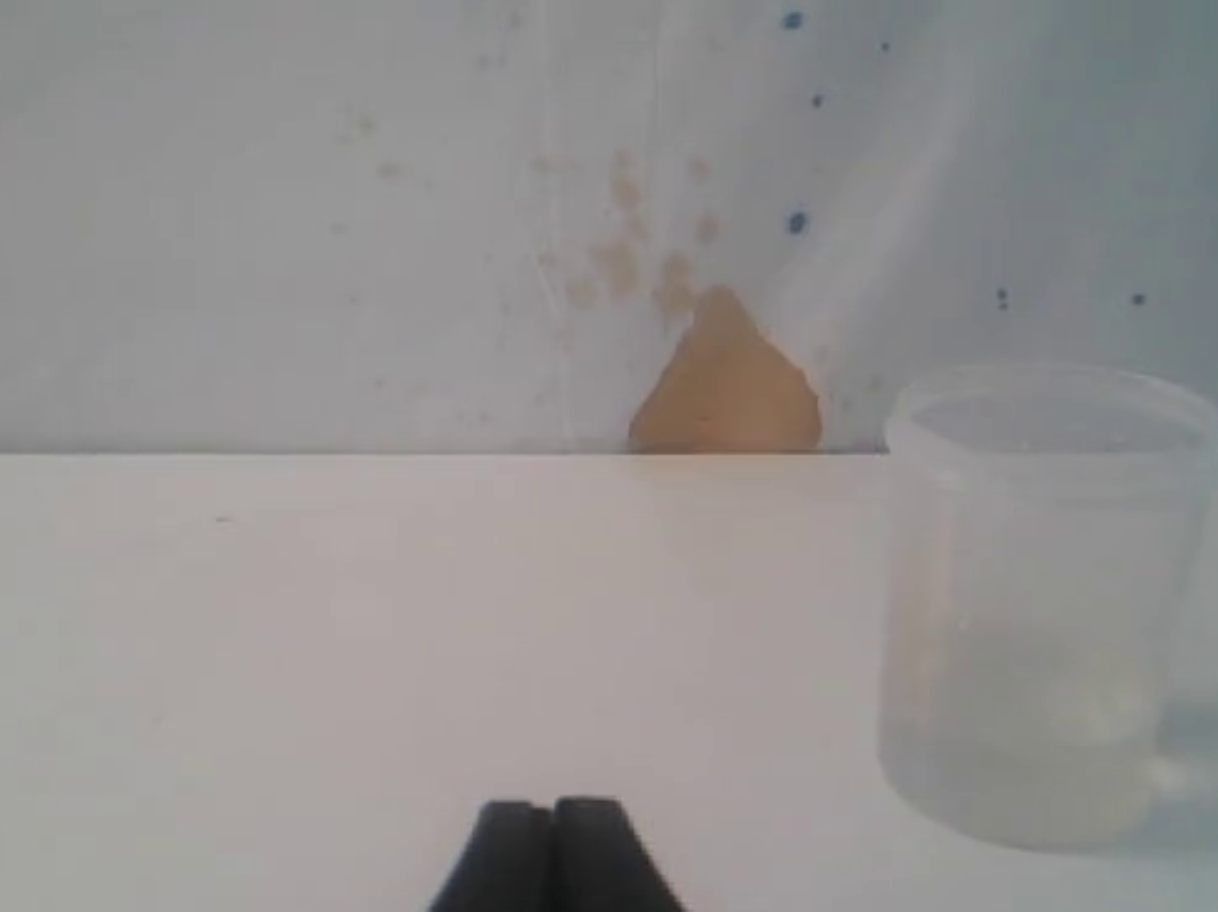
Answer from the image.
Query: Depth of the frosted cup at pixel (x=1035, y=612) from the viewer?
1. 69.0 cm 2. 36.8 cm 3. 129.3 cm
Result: 2
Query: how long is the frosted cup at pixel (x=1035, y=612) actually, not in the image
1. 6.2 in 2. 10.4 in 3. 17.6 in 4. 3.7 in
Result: 1
